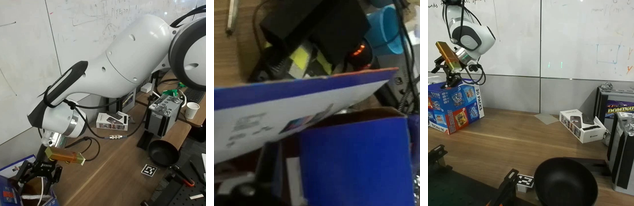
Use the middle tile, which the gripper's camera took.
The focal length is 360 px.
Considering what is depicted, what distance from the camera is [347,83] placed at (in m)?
0.192

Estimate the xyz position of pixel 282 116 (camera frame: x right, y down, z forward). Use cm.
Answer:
(-1.8, 0.7, 18.7)

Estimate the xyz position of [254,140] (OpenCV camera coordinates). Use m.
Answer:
(-0.035, 0.021, 0.200)

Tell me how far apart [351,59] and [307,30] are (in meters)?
0.099

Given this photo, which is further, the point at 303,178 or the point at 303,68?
the point at 303,68

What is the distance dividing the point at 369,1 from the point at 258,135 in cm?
52.3

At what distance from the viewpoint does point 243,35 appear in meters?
0.450

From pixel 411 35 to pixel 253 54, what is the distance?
33.1 centimetres

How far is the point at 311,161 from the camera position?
25.2cm

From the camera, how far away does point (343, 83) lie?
0.621ft

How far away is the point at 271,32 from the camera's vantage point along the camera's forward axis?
43.1 cm

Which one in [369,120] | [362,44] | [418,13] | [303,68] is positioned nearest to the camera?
[369,120]

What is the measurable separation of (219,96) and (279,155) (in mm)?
34

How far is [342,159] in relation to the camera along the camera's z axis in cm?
23.6

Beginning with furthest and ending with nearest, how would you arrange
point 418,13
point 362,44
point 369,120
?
1. point 418,13
2. point 362,44
3. point 369,120

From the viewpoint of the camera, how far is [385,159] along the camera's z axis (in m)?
0.224

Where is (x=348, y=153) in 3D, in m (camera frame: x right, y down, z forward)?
(0.020, 0.033, 0.233)

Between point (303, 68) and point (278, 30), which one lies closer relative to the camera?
point (278, 30)

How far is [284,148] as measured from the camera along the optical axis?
0.859 ft

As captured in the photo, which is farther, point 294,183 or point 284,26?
point 284,26

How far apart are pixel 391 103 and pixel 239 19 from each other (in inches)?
10.98

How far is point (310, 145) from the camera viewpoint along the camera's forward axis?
0.251 meters

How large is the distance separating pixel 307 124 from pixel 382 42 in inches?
14.22
